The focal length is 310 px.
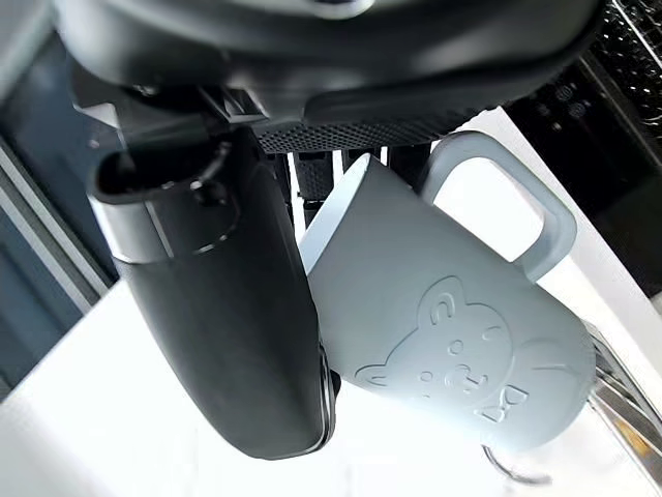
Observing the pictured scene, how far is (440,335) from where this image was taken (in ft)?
0.315

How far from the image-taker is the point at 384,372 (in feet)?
0.321

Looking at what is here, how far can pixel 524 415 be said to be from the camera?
0.355ft

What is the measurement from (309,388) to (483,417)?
69 millimetres

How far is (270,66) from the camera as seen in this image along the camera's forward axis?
0.148ft

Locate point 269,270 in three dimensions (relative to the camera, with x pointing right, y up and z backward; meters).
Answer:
(-0.012, -0.002, -0.061)

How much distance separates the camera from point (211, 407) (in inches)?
2.88

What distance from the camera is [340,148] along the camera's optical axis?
91 millimetres

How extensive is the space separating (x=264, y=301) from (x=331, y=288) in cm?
2.8

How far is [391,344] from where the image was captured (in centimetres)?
9.5

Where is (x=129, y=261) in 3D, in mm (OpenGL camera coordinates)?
(-35, -1, -55)

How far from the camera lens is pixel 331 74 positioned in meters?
0.048

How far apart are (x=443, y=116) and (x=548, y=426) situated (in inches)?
4.55

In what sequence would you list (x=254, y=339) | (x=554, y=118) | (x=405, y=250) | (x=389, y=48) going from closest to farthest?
(x=389, y=48) → (x=254, y=339) → (x=405, y=250) → (x=554, y=118)

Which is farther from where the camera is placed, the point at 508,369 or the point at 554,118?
the point at 554,118

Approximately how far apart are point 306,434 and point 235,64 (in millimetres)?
83

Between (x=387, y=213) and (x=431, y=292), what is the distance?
0.027 m

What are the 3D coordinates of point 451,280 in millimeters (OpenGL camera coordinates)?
(37, -7, -93)

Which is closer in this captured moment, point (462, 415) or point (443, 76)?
point (443, 76)

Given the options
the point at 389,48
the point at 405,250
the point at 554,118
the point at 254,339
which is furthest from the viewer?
the point at 554,118

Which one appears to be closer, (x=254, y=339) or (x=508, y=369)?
(x=254, y=339)

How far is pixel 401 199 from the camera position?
0.297 ft
